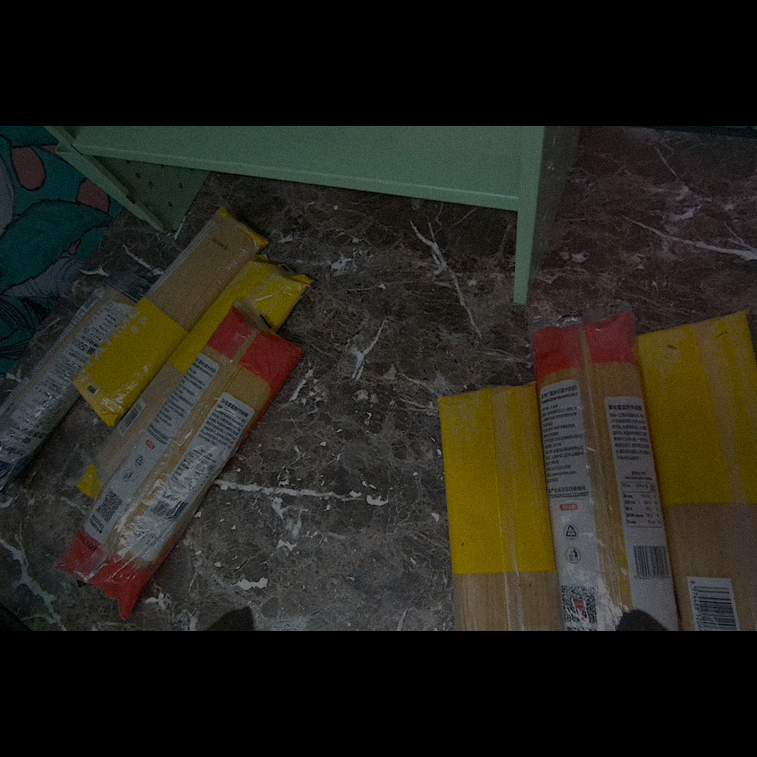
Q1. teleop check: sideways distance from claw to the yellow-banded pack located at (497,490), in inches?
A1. right 2.1

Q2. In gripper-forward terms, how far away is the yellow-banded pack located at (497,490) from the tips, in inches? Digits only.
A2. 6.8

